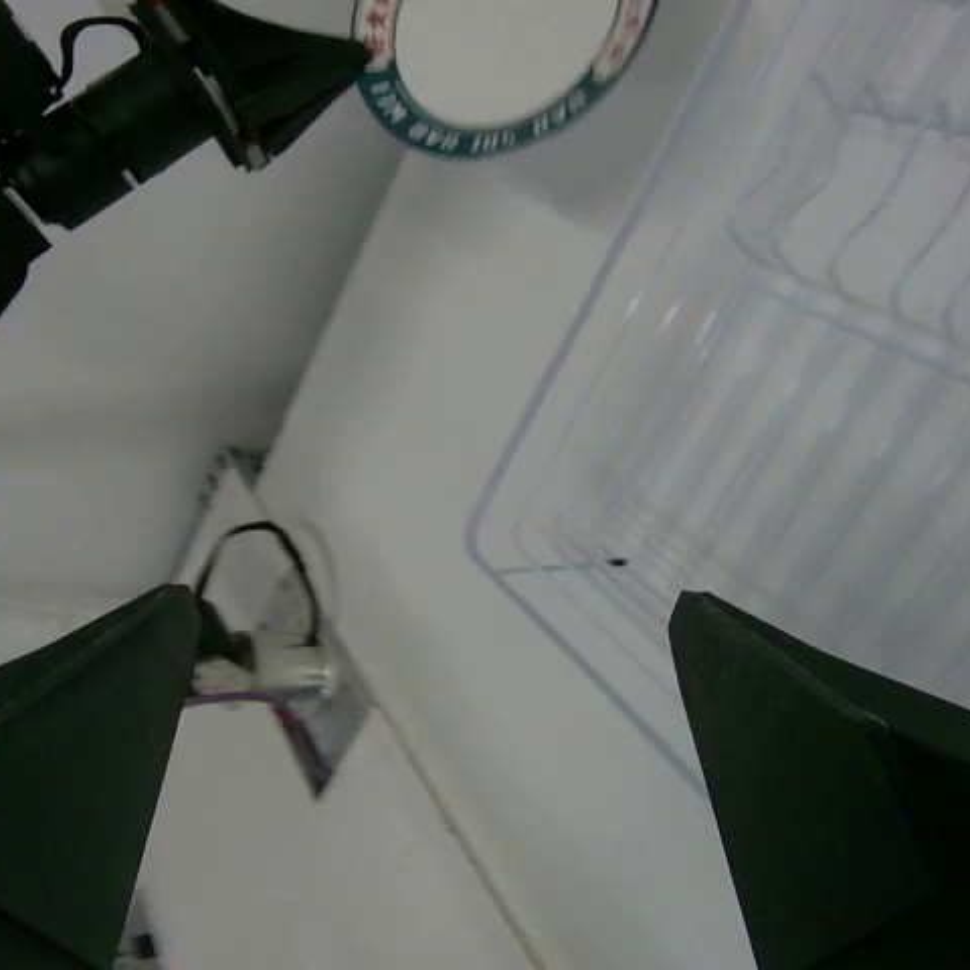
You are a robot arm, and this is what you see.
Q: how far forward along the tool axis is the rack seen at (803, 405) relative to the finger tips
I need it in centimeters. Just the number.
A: 25.3
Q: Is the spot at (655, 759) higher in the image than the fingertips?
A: no
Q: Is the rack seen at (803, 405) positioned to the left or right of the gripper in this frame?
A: right
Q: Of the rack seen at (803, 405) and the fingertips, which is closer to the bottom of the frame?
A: the fingertips
